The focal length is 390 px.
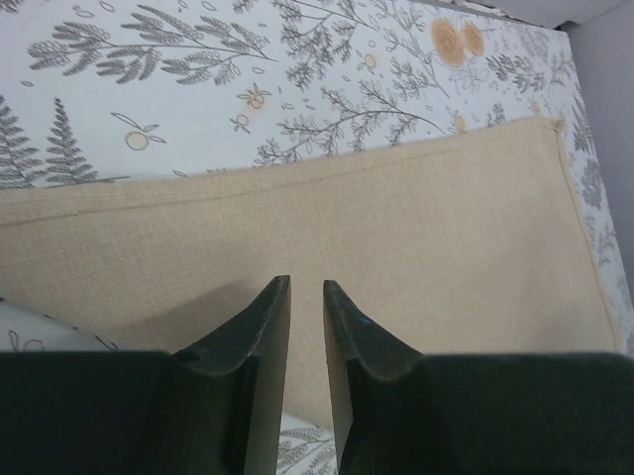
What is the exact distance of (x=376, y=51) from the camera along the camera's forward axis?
0.833 ft

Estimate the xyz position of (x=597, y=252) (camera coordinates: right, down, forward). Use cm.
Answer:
(31.3, 1.3, 41.6)

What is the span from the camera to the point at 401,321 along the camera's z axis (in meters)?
0.23

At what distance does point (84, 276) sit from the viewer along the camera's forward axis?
0.14m

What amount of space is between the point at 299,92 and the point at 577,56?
46.6cm

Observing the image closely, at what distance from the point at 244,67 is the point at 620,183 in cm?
50.3

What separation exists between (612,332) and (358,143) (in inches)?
14.94

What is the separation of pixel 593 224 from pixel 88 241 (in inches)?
18.94

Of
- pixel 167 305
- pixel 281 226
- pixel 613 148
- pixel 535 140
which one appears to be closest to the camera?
pixel 167 305

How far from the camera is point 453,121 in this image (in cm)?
29.3

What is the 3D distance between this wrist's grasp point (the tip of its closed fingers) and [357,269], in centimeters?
7.6

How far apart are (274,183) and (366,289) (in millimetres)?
79

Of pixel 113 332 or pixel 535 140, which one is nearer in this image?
pixel 113 332

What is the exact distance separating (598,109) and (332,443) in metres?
0.52

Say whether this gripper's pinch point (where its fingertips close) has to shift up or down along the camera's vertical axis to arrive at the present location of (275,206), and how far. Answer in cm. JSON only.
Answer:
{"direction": "up", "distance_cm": 3.5}

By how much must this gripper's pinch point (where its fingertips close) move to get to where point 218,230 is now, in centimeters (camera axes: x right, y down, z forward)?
(-4.0, -2.3, 2.7)

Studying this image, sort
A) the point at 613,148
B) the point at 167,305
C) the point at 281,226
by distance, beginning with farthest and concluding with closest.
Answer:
the point at 613,148, the point at 281,226, the point at 167,305

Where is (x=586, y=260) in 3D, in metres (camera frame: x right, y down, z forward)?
(0.288, 0.020, 0.398)

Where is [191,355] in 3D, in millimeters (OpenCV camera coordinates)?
(-23, 22, 75)

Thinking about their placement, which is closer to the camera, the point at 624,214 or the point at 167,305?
the point at 167,305

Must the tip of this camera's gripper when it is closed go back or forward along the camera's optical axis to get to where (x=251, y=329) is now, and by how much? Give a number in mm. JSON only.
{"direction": "back", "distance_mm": 56}

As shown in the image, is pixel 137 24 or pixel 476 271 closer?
pixel 137 24

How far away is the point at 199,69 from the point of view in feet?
0.59

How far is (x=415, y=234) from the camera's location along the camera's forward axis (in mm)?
251

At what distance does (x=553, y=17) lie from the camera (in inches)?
17.05

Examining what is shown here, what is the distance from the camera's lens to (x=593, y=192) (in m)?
0.43

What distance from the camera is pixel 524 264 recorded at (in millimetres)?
324
